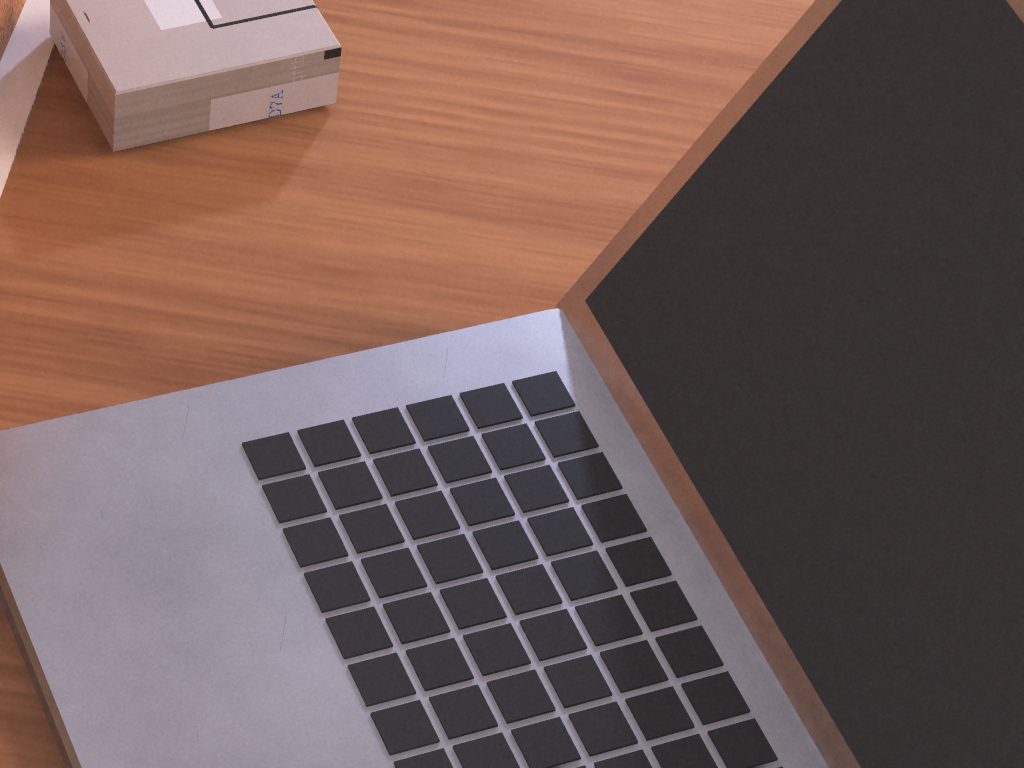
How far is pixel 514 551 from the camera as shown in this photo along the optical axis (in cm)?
99.5

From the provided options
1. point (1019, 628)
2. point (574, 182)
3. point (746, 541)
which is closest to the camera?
point (1019, 628)

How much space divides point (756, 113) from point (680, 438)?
0.11 metres

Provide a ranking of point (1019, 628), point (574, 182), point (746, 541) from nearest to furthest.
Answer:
point (1019, 628) → point (746, 541) → point (574, 182)

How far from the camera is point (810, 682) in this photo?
0.96 metres

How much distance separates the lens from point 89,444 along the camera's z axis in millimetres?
1006

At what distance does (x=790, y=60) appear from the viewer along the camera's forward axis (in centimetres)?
101.9

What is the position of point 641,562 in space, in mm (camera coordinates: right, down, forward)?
(41, 56, 998)

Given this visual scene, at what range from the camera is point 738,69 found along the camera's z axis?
1.19 metres

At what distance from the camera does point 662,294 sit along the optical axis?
1.04 m

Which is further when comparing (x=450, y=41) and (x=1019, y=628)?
(x=450, y=41)

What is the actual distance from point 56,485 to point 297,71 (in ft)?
0.68

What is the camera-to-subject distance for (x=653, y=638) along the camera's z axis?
97.9 cm

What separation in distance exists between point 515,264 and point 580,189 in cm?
4.8

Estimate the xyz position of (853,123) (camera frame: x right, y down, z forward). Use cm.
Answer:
(10.8, -8.2, 99.5)

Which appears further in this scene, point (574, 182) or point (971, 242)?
point (574, 182)

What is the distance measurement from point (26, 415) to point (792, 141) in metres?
0.26

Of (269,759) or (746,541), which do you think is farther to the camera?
(746,541)

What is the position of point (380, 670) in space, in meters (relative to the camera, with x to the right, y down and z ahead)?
(-0.040, 0.087, 0.956)

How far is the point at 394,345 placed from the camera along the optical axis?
1053 millimetres

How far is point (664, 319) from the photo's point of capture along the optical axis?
1.04 metres

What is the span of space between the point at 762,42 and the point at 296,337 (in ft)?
0.80

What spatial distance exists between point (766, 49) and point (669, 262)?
187 mm
